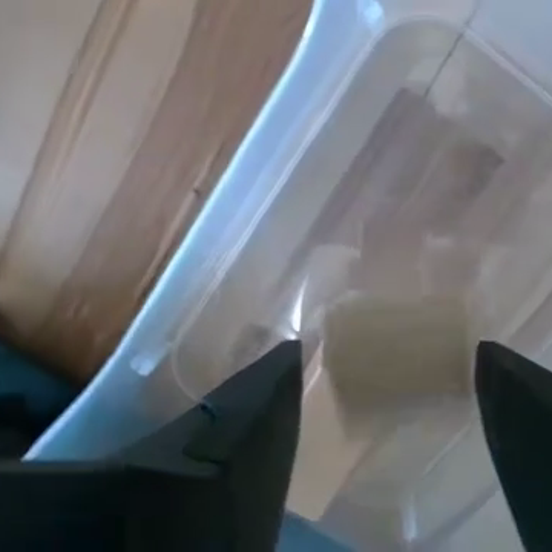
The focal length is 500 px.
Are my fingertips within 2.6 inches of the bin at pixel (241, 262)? no
